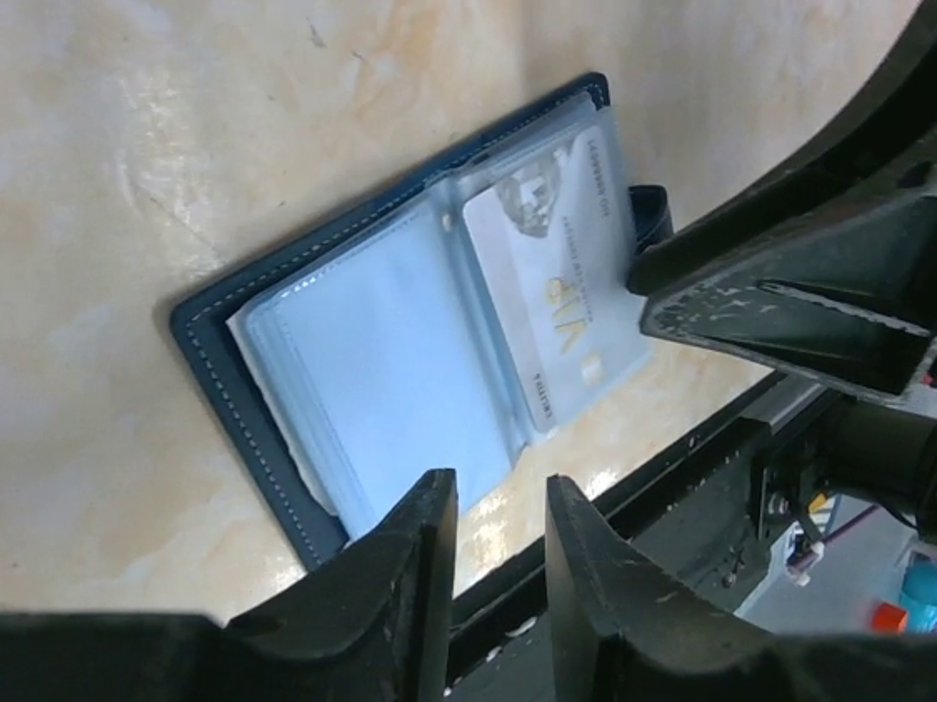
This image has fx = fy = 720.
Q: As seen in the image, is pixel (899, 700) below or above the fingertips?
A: Below
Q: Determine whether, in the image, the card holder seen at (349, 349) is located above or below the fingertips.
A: Above
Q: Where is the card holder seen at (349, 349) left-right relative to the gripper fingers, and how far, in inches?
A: Left by 1.5 in
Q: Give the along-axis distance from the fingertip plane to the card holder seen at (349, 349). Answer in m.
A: Roughly 0.046 m
